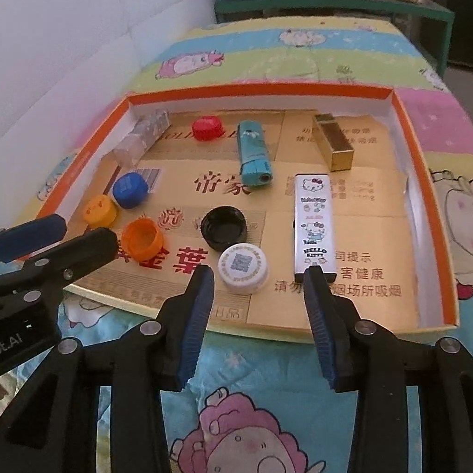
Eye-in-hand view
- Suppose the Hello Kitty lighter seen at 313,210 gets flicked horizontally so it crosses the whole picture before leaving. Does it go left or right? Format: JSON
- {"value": "left"}
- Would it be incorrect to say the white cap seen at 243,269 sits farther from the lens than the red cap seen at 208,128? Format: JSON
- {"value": "yes"}
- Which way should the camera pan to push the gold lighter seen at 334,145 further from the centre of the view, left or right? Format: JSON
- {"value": "left"}
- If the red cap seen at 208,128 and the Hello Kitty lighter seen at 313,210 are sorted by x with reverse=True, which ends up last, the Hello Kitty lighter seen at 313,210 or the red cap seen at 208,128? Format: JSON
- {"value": "the red cap"}
